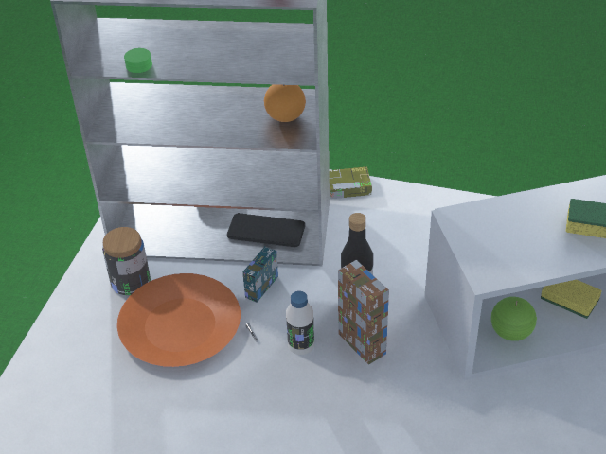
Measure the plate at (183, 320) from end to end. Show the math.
Real span ≈ 23.1 cm
Edge pixels: (117, 320), (240, 320)
Span in pixels = 240 - 117 = 123 px
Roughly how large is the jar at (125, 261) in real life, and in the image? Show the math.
Real span ≈ 12.9 cm
Edge pixels: (118, 228), (133, 292)
Span in pixels = √((133 - 118)² + (292 - 228)²) = 66 px
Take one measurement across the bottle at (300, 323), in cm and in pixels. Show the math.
Real span ≈ 4.7 cm
Edge pixels: (286, 323), (312, 323)
Span in pixels = 312 - 286 = 26 px
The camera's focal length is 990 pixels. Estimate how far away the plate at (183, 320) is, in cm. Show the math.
Depth = focal length × real span / span in pixels = 990 × 23.1 / 123 = 185.9 cm
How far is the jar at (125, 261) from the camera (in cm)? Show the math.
Depth = focal length × real span / span in pixels = 990 × 12.9 / 66 = 193.5 cm
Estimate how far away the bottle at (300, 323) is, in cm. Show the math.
Depth = focal length × real span / span in pixels = 990 × 4.7 / 26 = 179.0 cm
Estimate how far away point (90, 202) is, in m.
3.337
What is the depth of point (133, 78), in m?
1.710
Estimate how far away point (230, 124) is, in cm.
184.5
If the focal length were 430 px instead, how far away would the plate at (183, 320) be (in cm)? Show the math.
Depth = focal length × real span / span in pixels = 430 × 23.1 / 123 = 80.8 cm
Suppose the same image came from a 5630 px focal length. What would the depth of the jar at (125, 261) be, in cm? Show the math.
Depth = focal length × real span / span in pixels = 5630 × 12.9 / 66 = 1100.4 cm
